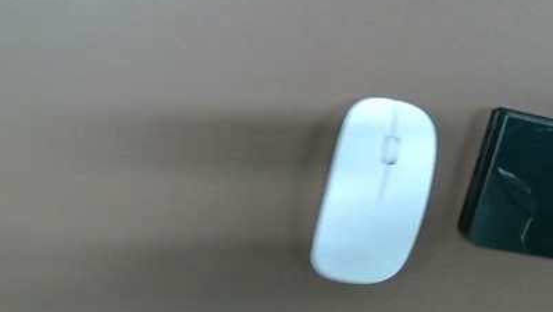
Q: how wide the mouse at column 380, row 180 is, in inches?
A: 2.4 in
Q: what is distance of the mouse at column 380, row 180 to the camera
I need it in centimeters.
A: 31.7 cm
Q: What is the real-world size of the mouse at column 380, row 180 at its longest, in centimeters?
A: 11.6 cm
